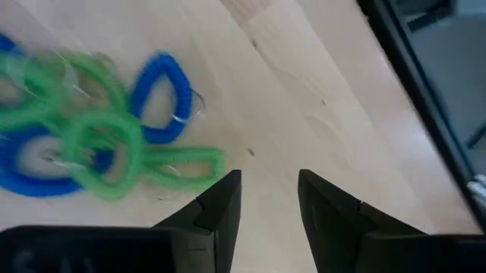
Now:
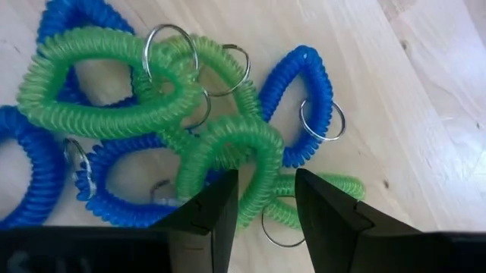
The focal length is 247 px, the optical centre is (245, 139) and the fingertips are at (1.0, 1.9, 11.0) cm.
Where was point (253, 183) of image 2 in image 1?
[130, 159]
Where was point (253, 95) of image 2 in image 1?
[121, 91]
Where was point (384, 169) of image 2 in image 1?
[248, 140]
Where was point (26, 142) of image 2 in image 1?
out of view
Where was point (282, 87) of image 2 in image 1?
[147, 84]
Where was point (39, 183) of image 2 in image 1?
out of view
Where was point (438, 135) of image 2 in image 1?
[290, 111]
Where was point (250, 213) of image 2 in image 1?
[128, 179]
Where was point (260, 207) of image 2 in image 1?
[135, 174]
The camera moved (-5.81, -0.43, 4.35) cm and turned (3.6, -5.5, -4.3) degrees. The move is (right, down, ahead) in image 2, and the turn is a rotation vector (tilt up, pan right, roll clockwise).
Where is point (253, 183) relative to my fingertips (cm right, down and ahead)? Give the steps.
Same point in image 1: (130, 159)
Lens distortion: small
With the camera's turn undone = (130, 159) rotated by (-3.6, 5.5, 4.3) degrees = (155, 166)
Shift in x = 155 - 253 = -98 px
Pixels from centre = 155 - 245 = -90 px
Depth = (focal length * move right - pixels from centre * move ahead) / shift = (247 * (-5.81) - (-90) * 4.35) / (-98) = (-1435.07 - (-391.5)) / (-98) = -1043.57 / (-98) = 10.6 cm
Right of the camera = (x - centre x) * depth / focal length = (253 - 245) * 10.6 / 247 = 0.3 cm
Down from the camera = (y - centre y) * depth / focal length = (183 - 139) * 10.6 / 247 = 1.9 cm
Offset = (right, down, depth) - fingertips = (0.3, 1.9, 10.6) - (1.0, 1.9, 11.0) = (-0.7, 0.0, -0.4) cm
Between the fingers? yes
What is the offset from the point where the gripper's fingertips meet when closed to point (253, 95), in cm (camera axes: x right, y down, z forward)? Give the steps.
Same point in image 1: (121, 91)
Lens distortion: small
With the camera's turn undone = (121, 91) rotated by (-3.6, 5.5, 4.3) degrees = (154, 101)
Shift in x = 154 - 253 = -99 px
Pixels from centre = 154 - 245 = -91 px
Depth = (focal length * move right - pixels from centre * move ahead) / shift = (247 * (-5.81) - (-91) * 4.35) / (-99) = (-1435.07 - (-395.85)) / (-99) = -1039.22 / (-99) = 10.5 cm
Right of the camera = (x - centre x) * depth / focal length = (253 - 245) * 10.5 / 247 = 0.3 cm
Down from the camera = (y - centre y) * depth / focal length = (95 - 139) * 10.5 / 247 = -1.9 cm
Offset = (right, down, depth) - fingertips = (0.3, -1.9, 10.5) - (1.0, 1.9, 11.0) = (-0.7, -3.8, -0.5) cm
Between the fingers? no
